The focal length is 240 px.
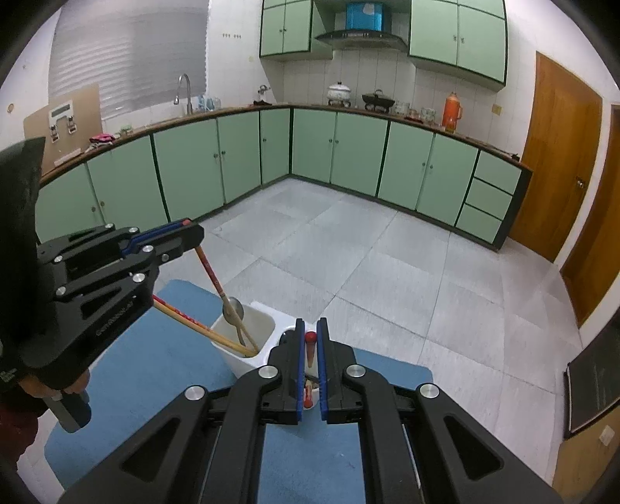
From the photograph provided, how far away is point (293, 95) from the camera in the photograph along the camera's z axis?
228.9 cm

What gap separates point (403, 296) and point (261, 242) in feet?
2.959

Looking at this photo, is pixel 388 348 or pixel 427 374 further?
pixel 388 348

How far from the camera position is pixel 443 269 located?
1.366 meters

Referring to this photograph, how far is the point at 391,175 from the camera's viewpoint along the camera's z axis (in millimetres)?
1797

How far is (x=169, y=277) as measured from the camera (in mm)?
1171

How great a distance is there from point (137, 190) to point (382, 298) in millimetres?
1515

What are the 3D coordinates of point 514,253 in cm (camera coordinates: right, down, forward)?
(188.4, -9.4, 158.9)

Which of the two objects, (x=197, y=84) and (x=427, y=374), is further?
(x=197, y=84)

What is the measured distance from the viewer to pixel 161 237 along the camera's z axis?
128mm

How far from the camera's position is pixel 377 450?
0.042 m

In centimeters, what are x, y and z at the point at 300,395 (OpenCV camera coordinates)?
(-0.3, 4.3, 7.0)

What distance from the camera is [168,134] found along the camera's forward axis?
108.5 centimetres

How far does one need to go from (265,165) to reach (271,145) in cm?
19.7

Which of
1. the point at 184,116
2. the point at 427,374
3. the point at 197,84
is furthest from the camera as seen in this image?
the point at 197,84

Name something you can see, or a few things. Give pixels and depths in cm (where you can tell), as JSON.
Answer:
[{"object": "metal spoon", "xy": [236, 308]}, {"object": "blue mat", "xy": [155, 368], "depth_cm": 32.0}]

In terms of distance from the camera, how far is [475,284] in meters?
1.265

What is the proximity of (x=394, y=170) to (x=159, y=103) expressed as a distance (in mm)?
1990
